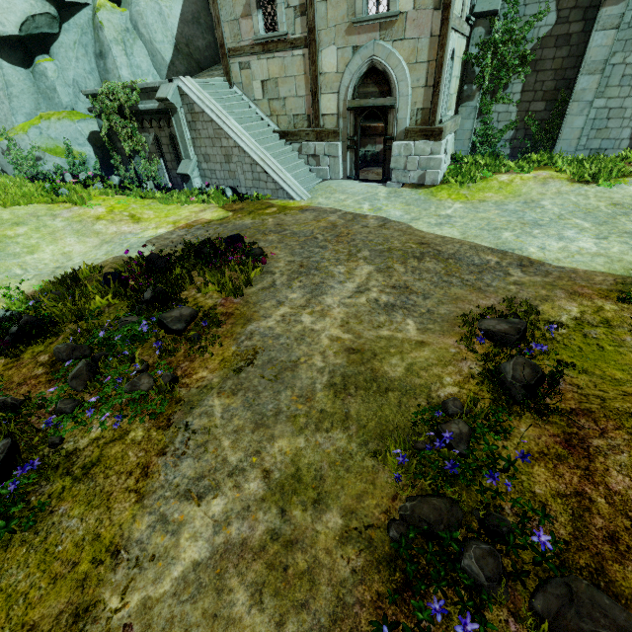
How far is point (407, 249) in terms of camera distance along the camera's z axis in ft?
24.2

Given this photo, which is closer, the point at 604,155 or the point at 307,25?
the point at 307,25

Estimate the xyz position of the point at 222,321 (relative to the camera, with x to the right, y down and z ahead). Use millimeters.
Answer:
(-1602, 93, 5426)

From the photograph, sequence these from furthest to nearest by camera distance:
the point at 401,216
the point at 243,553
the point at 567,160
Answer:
1. the point at 567,160
2. the point at 401,216
3. the point at 243,553

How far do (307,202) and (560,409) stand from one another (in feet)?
31.0

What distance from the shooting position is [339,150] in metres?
12.0

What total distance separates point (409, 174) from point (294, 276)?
23.5ft

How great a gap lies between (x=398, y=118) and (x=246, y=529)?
1215 centimetres

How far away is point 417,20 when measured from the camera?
9.20 metres

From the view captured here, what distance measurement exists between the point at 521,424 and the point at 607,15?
565 inches

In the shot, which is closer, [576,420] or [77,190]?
[576,420]

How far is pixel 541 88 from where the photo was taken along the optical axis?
38.8 ft

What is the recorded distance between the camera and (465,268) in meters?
6.67

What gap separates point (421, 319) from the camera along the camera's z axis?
213 inches

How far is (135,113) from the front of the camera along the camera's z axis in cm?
1285

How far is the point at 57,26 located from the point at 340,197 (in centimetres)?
1518

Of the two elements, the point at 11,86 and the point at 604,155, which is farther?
the point at 11,86

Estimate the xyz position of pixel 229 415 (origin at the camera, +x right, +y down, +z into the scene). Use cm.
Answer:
(-105, 121, 385)

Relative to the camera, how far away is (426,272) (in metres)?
6.62

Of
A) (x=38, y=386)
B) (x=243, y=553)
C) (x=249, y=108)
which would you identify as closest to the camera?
(x=243, y=553)

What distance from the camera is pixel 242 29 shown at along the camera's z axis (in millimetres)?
11594

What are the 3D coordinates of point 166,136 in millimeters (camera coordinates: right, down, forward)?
(-6084, -7289, 12852)

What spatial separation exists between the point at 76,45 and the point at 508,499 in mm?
22187
